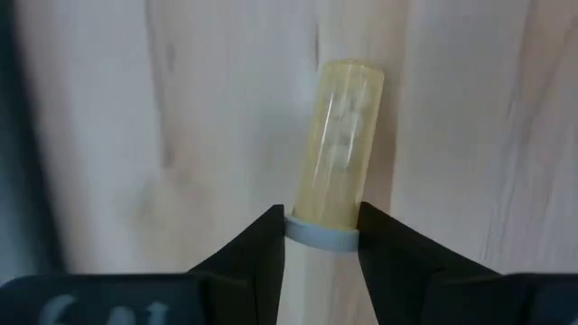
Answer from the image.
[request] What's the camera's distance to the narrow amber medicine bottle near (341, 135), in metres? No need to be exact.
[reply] 0.10 m
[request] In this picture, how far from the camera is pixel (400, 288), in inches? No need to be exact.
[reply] 3 in
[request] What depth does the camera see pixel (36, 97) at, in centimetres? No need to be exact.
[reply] 19 cm
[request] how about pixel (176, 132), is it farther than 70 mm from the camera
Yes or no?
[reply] Yes
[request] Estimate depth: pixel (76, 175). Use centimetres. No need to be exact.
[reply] 20 cm
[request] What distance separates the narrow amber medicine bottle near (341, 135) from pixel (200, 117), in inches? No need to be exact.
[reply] 4 in
